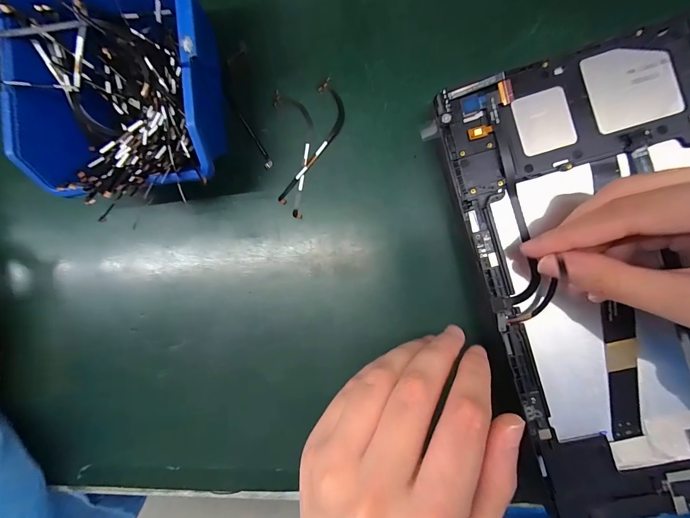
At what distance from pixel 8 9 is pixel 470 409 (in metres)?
0.314

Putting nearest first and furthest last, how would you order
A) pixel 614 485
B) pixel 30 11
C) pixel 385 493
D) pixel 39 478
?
pixel 385 493
pixel 614 485
pixel 30 11
pixel 39 478

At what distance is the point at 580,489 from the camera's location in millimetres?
168

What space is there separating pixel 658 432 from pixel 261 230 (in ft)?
0.816

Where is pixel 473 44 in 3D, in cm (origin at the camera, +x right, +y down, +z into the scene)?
(8.3, -13.9, 20.9)

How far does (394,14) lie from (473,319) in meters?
0.204

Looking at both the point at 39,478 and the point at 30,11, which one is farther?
the point at 39,478

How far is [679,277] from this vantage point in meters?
0.125

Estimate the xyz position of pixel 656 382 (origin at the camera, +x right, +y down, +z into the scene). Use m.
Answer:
(0.158, 0.063, 0.163)

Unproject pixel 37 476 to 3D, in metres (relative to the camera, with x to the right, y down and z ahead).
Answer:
(-0.224, 0.158, 0.233)

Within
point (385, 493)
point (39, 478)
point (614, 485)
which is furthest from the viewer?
point (39, 478)

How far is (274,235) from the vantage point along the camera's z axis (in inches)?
8.63

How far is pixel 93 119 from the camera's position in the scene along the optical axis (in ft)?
0.680

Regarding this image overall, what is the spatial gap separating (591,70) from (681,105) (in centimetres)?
4.7

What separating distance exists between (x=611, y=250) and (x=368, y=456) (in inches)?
5.91

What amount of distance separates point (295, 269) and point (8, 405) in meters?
0.247

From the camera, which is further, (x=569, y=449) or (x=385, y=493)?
(x=569, y=449)

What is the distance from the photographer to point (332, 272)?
21.4cm

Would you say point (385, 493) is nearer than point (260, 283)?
Yes

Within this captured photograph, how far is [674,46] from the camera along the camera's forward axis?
0.163 m

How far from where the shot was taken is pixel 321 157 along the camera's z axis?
0.214 m

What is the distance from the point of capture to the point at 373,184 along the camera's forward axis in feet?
0.695

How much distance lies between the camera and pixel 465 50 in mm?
209
